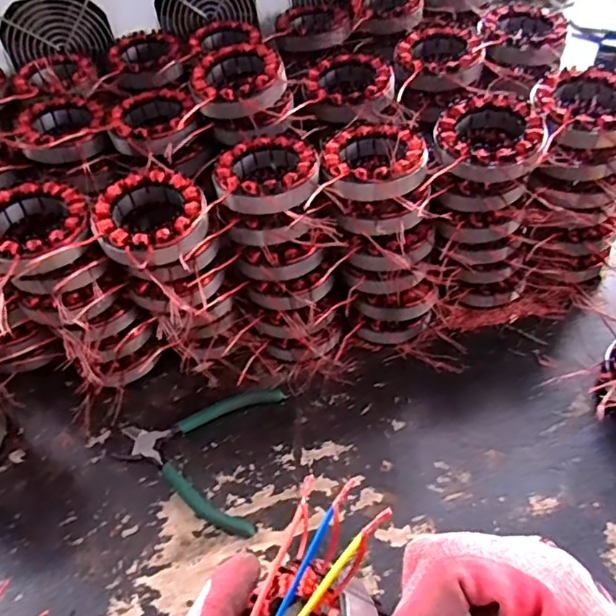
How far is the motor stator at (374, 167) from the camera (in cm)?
46.1
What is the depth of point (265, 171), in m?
0.444
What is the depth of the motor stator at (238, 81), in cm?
50.6
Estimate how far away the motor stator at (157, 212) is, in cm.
44.0
